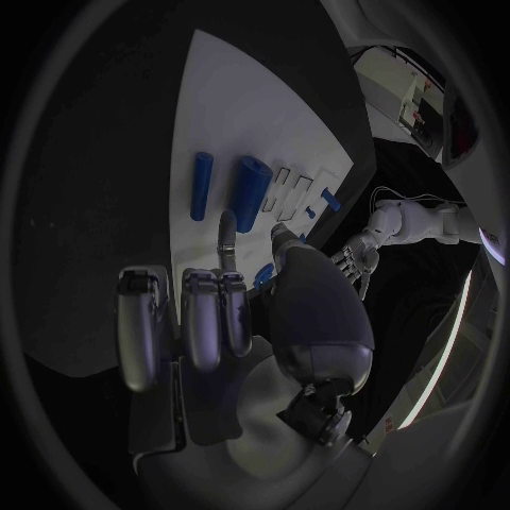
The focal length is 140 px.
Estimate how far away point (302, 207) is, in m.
0.255
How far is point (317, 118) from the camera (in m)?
0.125
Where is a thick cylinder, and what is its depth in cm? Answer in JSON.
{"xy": [250, 190], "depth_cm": 10.7}
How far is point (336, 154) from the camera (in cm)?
20.1
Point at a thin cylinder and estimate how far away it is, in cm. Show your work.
Position in the image: (201, 184)
Edges: (197, 220), (204, 152)
Size in the image = √((204 − 197)² + (220 − 152)²) = 68 px
True size ≈ 4.5 cm
Depth = focal length × true size ÷ size in the image = 140 × 4.5 ÷ 68 = 9.3 cm
